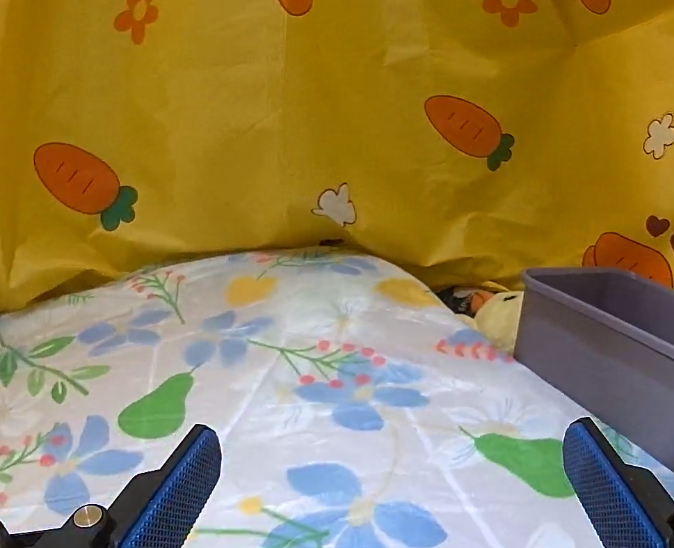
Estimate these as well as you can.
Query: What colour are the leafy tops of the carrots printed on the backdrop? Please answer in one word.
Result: Green
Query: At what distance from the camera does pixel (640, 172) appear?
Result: Approx. 47.6 centimetres
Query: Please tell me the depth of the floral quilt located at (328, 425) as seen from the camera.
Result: Approx. 29.4 centimetres
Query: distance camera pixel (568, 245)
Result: Approx. 61.6 centimetres
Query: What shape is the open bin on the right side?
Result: Rectangular, with straight sides
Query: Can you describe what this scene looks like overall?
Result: A white cloth with flowers, berries and pears printed on it covers a raised surface, with a yellow carrot-patterned sheet hanging behind. A plain open bin sits at the right. Two dark gripper fingers with blue textured pads reach in from the bottom.
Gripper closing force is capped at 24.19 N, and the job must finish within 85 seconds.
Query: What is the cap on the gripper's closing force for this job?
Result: 24.19 N
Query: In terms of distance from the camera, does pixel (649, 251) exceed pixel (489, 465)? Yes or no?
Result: Yes
